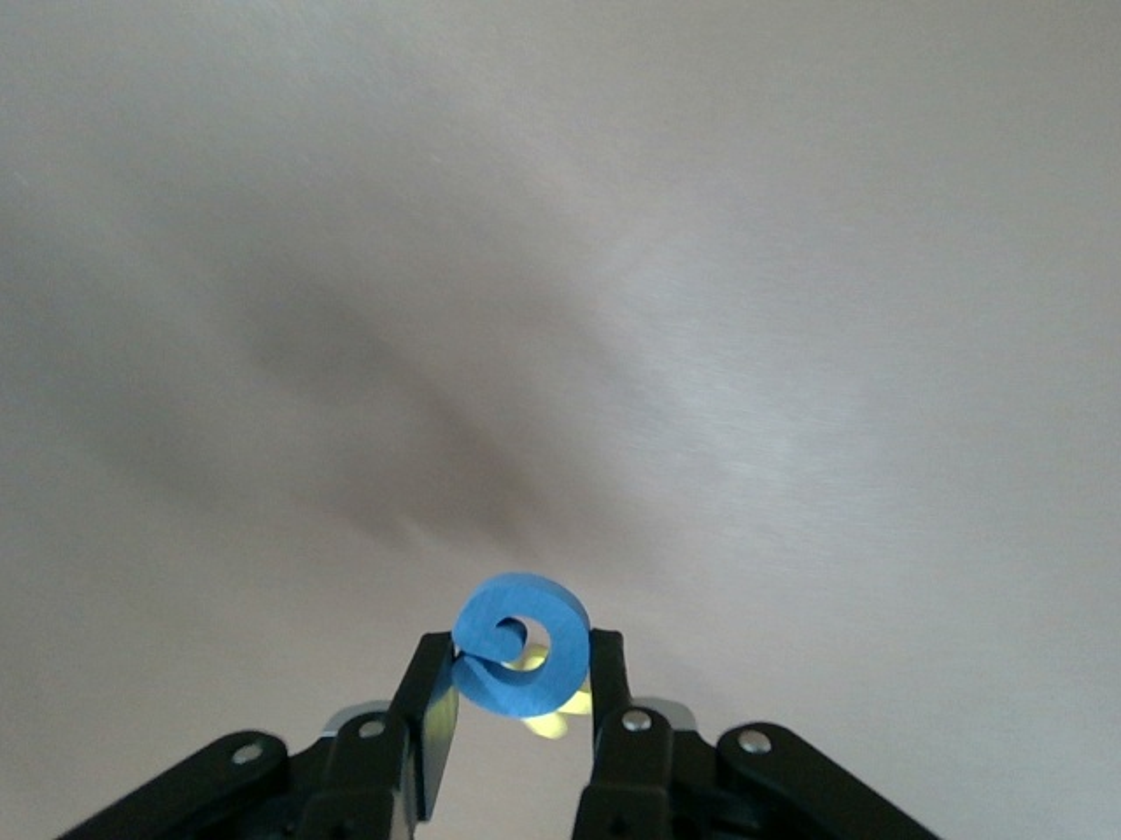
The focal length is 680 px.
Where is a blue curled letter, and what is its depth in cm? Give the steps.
Location: (487, 630)
Edge pixels: (521, 573), (521, 716)
Apparent size = 716 - 573 = 143 px
Real size ≈ 3.3 cm
Depth = focal length * real size / apparent size = 680 * 3.3 / 143 = 15.7 cm
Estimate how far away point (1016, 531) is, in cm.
22.4
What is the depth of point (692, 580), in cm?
22.8
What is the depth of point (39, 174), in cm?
21.0
